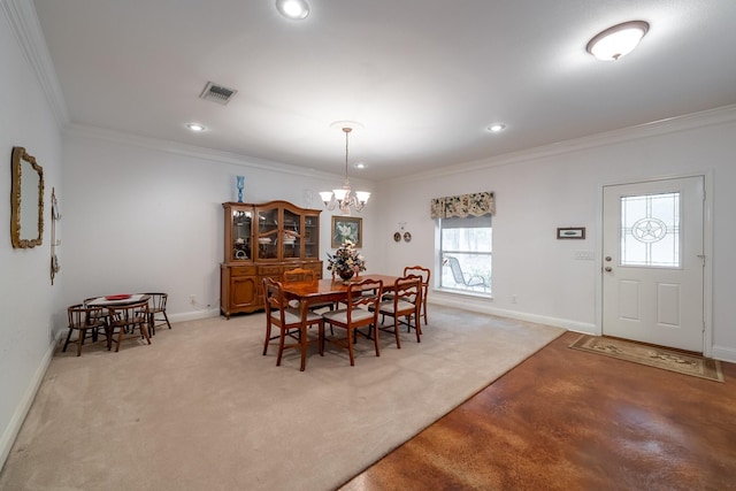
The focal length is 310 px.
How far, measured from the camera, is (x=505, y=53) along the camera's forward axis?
2211 millimetres

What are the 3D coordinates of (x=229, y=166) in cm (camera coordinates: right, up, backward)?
(-216, 124, -489)

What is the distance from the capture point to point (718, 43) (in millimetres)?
2084

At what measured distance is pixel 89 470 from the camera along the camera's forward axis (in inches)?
64.1

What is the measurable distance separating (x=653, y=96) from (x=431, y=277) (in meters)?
3.92

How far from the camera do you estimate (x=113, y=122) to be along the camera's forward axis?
3607 mm

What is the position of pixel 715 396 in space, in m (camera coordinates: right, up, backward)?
(2.73, -1.18, -2.46)

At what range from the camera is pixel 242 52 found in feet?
7.25

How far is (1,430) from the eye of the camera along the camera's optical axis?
1.71 m

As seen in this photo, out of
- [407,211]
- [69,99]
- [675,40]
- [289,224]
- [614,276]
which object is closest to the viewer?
[675,40]

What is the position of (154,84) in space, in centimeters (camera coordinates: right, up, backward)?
(-184, 139, -270)

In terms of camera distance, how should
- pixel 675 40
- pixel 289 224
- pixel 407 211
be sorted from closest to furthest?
pixel 675 40, pixel 289 224, pixel 407 211

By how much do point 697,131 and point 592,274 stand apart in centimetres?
184

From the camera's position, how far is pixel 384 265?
22.6 ft

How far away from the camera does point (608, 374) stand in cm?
287

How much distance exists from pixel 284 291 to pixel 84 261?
2.75m

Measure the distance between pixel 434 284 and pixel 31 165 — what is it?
5.39m

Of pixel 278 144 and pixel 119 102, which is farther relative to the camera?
pixel 278 144

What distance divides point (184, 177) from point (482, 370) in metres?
4.55

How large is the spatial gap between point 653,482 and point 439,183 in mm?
4823

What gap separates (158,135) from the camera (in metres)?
4.04

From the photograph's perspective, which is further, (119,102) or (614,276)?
(614,276)

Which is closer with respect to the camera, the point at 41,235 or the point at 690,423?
the point at 690,423
